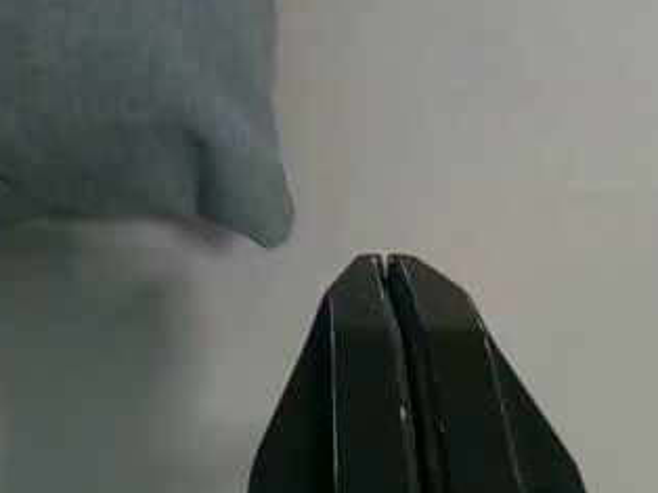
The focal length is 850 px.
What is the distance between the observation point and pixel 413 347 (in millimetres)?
86

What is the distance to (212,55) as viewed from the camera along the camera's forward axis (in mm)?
245

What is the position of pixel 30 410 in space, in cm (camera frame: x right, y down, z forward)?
(-11.2, 6.1, 32.6)

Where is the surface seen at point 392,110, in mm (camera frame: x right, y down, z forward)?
(25, -53, 331)

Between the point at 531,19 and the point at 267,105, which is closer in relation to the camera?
the point at 267,105

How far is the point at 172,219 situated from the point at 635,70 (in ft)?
0.617

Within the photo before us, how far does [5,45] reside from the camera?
23.6cm

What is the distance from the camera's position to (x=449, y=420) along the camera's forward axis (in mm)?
78

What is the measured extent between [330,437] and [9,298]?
0.285 metres

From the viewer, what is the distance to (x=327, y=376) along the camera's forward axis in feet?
0.269

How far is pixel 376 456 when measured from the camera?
0.074m

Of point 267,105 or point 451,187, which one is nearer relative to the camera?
point 267,105

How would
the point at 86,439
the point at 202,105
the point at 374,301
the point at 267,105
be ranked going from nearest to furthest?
the point at 374,301
the point at 202,105
the point at 267,105
the point at 86,439

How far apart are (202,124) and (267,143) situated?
0.029 m

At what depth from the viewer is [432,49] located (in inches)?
13.26

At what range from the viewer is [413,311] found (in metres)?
0.091

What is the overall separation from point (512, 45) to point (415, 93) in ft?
0.143

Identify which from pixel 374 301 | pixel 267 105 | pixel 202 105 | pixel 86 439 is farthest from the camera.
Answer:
pixel 86 439

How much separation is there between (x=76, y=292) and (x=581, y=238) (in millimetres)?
191

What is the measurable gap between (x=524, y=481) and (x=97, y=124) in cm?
19.8

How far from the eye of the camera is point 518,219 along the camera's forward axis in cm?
31.8

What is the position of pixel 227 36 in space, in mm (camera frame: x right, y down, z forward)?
(-31, -64, 256)

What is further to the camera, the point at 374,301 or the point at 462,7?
the point at 462,7
